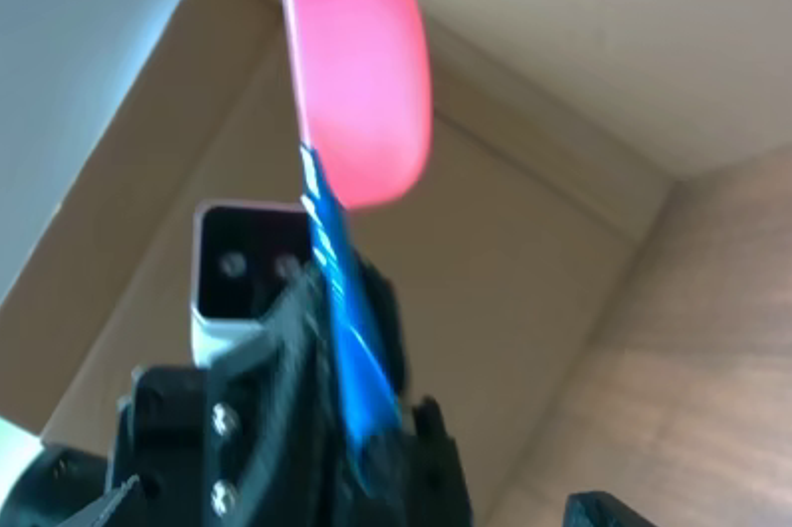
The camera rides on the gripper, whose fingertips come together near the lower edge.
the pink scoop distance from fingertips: 110 millimeters.
